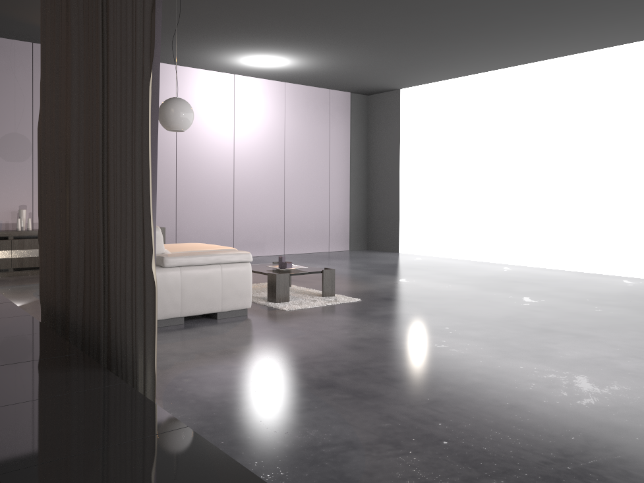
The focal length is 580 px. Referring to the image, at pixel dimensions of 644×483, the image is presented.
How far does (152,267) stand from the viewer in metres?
2.28

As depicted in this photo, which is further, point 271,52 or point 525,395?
point 271,52

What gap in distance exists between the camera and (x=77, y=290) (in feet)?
10.2

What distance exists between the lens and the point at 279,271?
5.71 meters

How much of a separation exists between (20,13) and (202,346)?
4.75m

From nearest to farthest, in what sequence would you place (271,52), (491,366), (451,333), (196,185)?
(491,366) < (451,333) < (271,52) < (196,185)

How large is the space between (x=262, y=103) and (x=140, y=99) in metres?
7.56

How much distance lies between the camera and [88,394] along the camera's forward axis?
6.68 ft

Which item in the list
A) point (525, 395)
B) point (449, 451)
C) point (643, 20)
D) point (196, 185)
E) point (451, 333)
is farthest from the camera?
point (196, 185)

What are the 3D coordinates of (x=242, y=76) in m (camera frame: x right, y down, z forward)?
(-1.31, -2.72, 9.46)

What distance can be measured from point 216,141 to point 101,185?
6.62 m

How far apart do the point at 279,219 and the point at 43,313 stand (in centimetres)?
649

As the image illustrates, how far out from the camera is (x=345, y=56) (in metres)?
8.12

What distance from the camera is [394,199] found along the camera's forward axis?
10.8 metres

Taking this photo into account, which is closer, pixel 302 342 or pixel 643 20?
pixel 302 342

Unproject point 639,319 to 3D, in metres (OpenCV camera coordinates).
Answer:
(2.62, 0.64, 4.85)

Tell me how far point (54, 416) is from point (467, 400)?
1.86m

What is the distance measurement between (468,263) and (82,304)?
681 centimetres

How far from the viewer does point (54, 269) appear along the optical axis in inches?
138

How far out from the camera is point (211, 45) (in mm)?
7611

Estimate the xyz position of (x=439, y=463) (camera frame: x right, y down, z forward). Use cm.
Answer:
(44, 82, 220)

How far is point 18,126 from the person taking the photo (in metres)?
7.51

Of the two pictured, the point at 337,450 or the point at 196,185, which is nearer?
the point at 337,450
